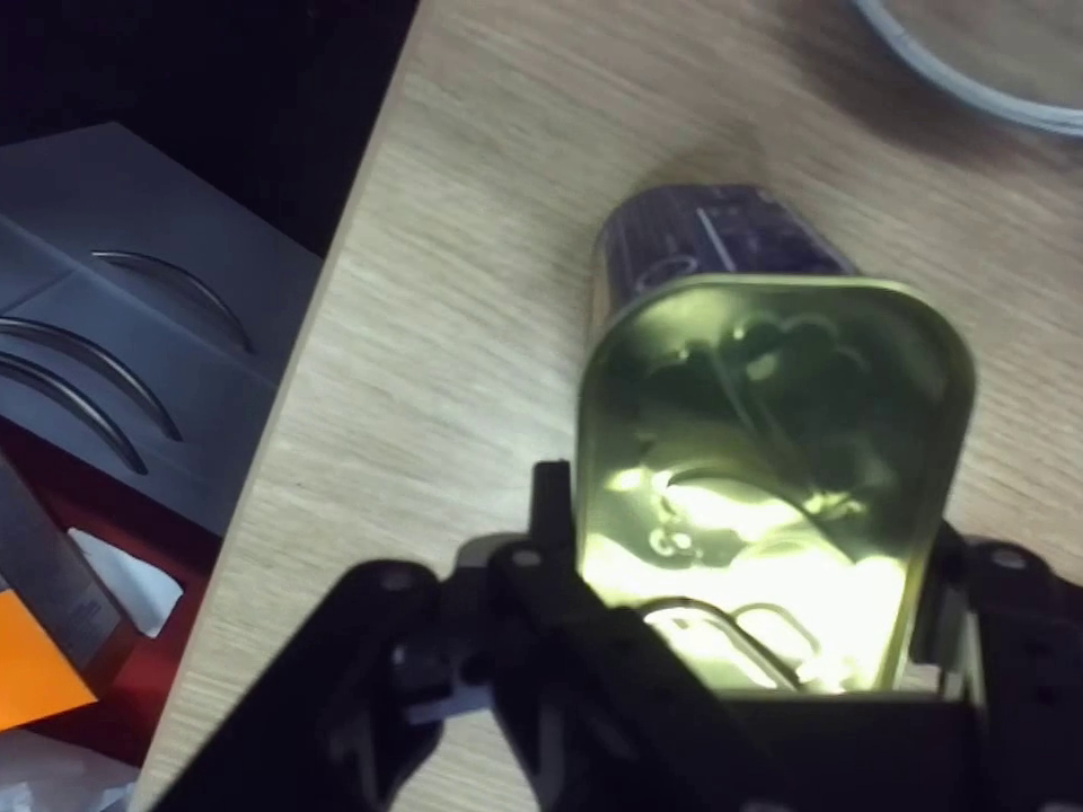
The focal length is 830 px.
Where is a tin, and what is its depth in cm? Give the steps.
Pixel: (775, 404)
Opposite edges: (579, 419), (954, 467)
Size in the image = √((954 − 579)² + (467 − 419)²) = 378 px
Real size ≈ 5.9 cm
Depth = focal length × real size ÷ size in the image = 830 × 5.9 ÷ 378 = 13.0 cm
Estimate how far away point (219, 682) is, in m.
0.266
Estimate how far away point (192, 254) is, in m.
0.791
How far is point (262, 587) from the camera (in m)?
0.249
